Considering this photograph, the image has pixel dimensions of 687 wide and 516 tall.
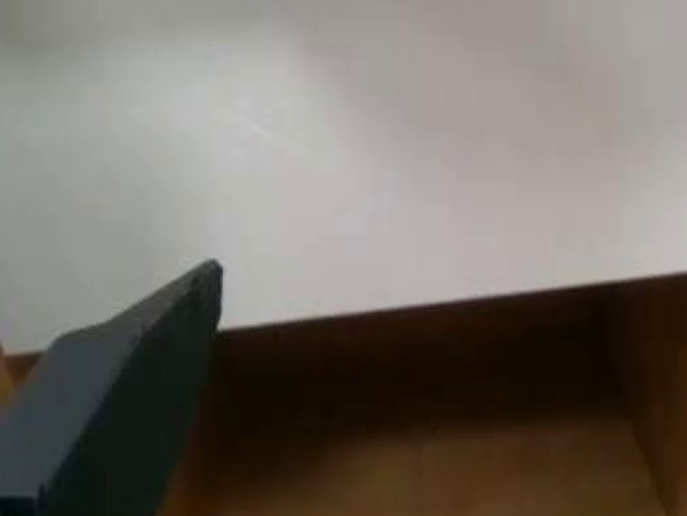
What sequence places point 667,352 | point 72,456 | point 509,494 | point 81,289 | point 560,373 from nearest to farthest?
point 72,456
point 81,289
point 667,352
point 509,494
point 560,373

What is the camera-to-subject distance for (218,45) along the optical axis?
262 mm

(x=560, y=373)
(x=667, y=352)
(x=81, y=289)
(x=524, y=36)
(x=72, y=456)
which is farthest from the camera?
(x=560, y=373)

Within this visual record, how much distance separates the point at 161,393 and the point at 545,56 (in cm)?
19.5

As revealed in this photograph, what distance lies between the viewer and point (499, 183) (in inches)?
10.69

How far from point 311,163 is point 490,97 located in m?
0.077

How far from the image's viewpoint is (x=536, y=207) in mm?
274

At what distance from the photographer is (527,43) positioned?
0.250 meters

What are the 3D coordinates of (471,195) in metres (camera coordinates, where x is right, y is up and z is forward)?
(0.055, 0.020, 0.274)

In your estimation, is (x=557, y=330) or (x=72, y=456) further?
(x=557, y=330)

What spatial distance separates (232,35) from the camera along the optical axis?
260mm

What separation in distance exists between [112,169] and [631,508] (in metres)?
0.402

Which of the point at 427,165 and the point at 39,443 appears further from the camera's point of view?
the point at 427,165

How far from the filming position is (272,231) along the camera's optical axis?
28.8 centimetres

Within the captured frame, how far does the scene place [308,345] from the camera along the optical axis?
2.177 ft

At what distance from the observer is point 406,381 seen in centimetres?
62.5

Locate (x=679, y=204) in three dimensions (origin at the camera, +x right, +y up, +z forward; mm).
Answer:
(147, 18, 268)

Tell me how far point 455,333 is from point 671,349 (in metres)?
0.263

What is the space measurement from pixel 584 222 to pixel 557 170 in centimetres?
2.3

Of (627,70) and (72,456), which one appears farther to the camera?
(627,70)

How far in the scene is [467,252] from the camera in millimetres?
284

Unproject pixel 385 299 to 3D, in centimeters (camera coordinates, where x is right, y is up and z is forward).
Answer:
(2.0, -1.4, 29.5)

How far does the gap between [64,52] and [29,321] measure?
0.326ft
